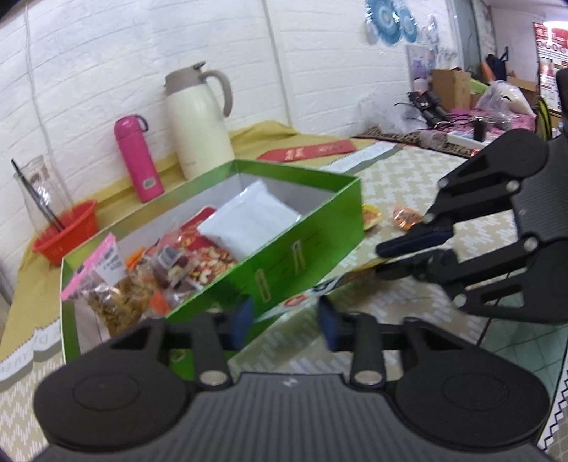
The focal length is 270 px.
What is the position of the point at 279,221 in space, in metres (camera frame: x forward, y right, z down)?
(0.219, -0.011, -0.012)

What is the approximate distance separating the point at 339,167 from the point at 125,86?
1.735ft

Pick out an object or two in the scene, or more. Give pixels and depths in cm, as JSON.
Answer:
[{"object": "red basket", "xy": [67, 231], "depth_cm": 33.7}, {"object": "pink bottle", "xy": [138, 160], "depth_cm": 48.3}, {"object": "cream jug", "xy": [201, 124], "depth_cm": 50.8}]

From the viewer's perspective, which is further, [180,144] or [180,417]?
[180,144]

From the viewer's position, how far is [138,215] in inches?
11.25

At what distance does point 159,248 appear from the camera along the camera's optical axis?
21.4 cm

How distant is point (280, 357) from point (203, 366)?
12.3 cm

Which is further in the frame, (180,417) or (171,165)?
(171,165)

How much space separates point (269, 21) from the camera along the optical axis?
1.951ft

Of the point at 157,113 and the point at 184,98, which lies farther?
the point at 157,113

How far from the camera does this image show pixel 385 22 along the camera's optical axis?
2.858 feet

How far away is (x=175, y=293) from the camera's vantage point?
19.1 centimetres

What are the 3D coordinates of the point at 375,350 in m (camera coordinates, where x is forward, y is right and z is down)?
(0.075, 0.026, 0.036)

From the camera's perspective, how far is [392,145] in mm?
506

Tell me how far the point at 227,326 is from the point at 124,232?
0.827ft

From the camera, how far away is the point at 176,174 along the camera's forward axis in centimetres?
60.2

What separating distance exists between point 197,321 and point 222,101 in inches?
26.87

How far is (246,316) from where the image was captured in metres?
0.125
